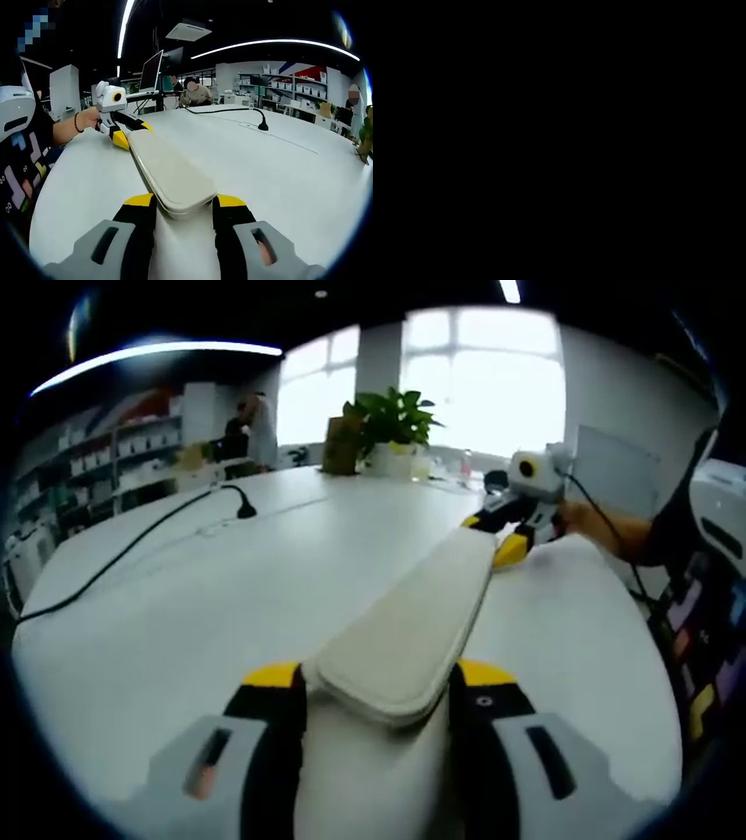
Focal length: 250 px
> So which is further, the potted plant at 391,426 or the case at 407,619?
the potted plant
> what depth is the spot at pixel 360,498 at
20.5 inches
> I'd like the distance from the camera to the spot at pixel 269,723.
2.4 inches
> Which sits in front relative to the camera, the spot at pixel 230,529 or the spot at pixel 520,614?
the spot at pixel 520,614
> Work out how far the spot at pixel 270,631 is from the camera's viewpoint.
5.8 inches
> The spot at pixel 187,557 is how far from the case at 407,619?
10.7 inches
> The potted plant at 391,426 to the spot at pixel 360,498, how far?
18.5 inches
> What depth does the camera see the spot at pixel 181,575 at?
7.6 inches
